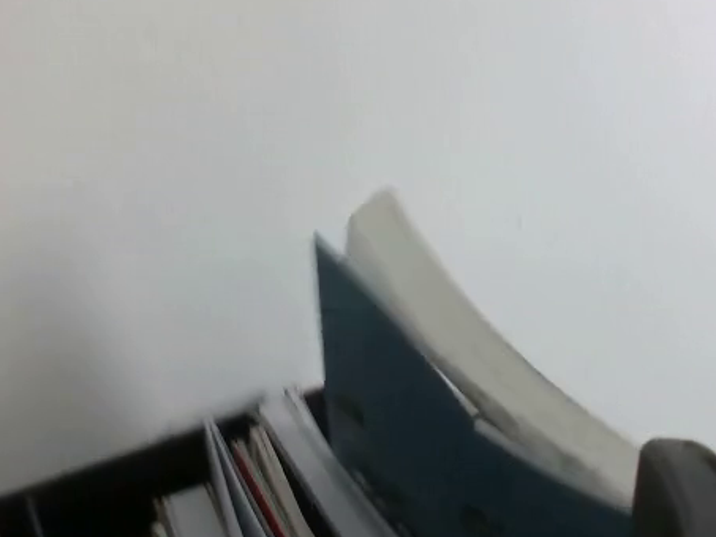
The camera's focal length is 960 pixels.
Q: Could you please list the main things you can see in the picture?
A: Papers or folders, a black container, a pale wall
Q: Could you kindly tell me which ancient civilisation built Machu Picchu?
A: The Inca
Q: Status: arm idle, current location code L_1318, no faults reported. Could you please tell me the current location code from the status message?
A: The current location code is L_1318.
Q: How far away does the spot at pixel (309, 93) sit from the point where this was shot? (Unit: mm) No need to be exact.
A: 470
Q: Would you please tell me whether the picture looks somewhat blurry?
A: Yes, the picture looks somewhat blurry.
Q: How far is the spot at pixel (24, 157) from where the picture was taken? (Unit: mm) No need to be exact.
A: 419
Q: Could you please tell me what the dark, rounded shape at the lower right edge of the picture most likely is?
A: Part of the gripper
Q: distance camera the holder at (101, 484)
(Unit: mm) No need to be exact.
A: 431
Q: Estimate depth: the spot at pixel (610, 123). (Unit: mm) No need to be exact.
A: 554
